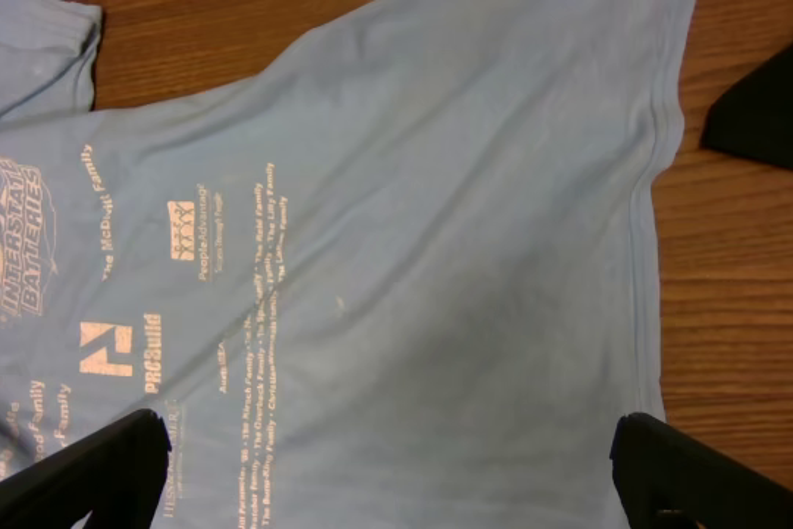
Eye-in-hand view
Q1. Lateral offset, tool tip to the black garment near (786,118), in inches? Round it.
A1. 9 inches right

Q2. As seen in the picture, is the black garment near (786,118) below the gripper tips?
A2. no

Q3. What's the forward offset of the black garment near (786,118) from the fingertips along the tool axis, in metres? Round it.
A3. about 0.20 metres

